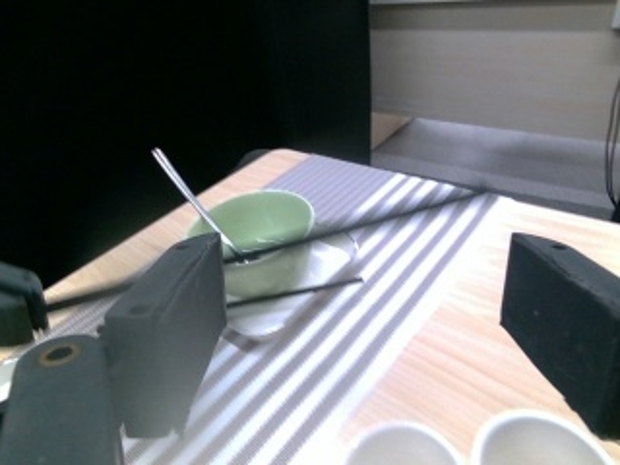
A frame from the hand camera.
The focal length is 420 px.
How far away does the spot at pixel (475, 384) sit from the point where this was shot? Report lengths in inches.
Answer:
11.7in
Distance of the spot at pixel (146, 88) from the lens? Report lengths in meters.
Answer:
1.212m
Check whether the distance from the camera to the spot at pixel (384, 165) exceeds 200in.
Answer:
no
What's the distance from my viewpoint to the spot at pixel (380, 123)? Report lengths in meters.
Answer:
2.036m
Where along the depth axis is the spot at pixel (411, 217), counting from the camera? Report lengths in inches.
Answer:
18.5in
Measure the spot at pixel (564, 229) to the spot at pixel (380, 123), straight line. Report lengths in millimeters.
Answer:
1710mm
